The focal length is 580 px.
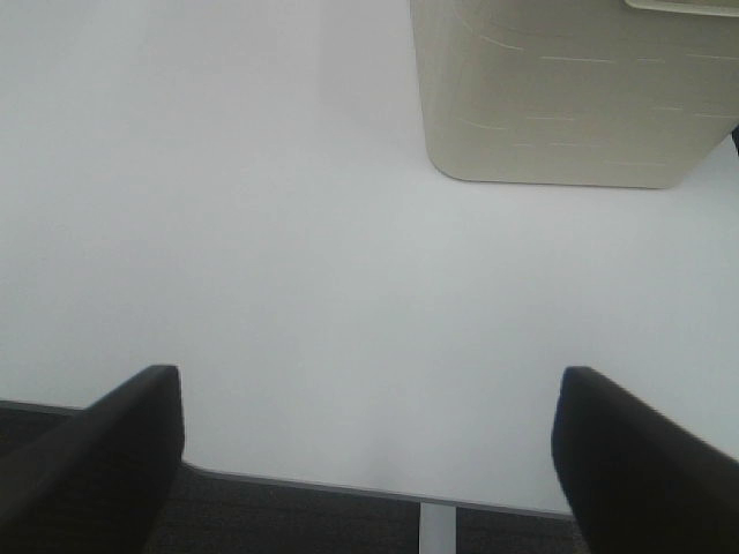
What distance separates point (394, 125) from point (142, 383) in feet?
1.356

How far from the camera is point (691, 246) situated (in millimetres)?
437

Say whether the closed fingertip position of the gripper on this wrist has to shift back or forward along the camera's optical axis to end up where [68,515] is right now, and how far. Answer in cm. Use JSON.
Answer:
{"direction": "back", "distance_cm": 4.4}

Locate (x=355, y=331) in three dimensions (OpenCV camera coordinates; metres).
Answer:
(-0.010, 0.049, 0.381)

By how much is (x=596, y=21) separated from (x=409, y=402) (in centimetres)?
24.1

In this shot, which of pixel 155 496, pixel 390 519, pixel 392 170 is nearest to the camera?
pixel 155 496

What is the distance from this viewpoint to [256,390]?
0.355 meters

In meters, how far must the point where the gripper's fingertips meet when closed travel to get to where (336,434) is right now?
0.235

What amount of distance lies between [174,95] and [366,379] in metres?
0.293

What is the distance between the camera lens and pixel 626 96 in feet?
1.205

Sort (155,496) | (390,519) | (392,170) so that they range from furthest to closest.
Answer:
(392,170) → (390,519) → (155,496)

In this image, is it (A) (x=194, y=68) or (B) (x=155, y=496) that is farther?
(A) (x=194, y=68)

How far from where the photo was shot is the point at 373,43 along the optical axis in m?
0.548

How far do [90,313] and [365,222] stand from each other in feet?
0.642

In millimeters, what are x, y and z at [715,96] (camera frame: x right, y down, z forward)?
(216, -101, 365)

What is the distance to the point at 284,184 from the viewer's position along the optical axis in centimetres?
44.7

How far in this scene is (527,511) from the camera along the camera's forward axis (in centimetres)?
32.4

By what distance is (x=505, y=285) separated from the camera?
40.8cm

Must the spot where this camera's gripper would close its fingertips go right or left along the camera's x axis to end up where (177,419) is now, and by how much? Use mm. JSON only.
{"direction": "left", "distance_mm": 39}

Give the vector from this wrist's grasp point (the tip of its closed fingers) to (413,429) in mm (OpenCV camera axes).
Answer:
(26, 72, 226)

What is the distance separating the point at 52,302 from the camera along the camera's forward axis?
0.378 metres

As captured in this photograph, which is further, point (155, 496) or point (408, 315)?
point (408, 315)

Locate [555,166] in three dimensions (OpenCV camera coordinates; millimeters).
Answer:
(141, -68, 438)

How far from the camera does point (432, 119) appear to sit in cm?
42.7

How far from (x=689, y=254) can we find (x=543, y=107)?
0.166 m

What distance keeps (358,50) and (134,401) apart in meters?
0.495
